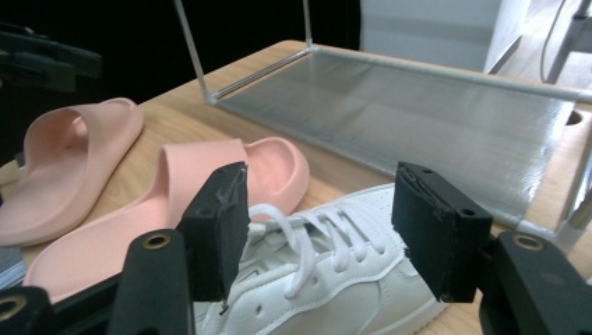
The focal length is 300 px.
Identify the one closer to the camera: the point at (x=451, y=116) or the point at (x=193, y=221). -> The point at (x=193, y=221).
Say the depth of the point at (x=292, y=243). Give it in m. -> 0.163 meters.
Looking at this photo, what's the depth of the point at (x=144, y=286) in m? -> 0.054 meters.
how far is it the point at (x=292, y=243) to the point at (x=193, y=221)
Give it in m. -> 0.100 meters.
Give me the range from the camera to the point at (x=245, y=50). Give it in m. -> 1.340 meters.
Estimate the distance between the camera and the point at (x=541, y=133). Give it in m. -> 0.335 meters.
